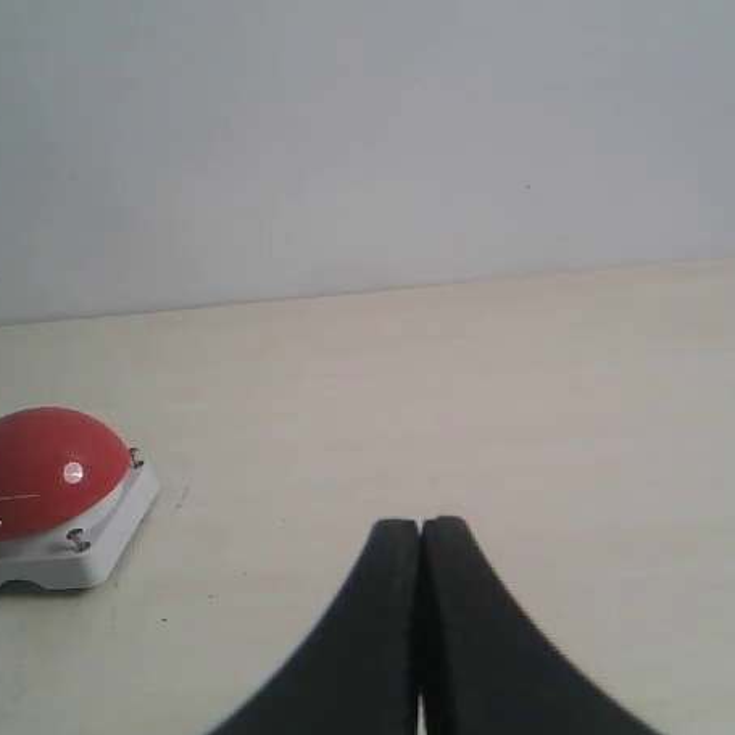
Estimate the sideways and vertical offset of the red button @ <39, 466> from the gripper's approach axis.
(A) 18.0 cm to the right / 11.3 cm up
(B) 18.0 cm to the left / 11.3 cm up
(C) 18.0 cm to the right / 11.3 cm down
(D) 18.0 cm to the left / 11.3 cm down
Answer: (D)
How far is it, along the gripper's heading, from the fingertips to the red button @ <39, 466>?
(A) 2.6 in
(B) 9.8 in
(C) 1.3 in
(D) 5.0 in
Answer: (B)
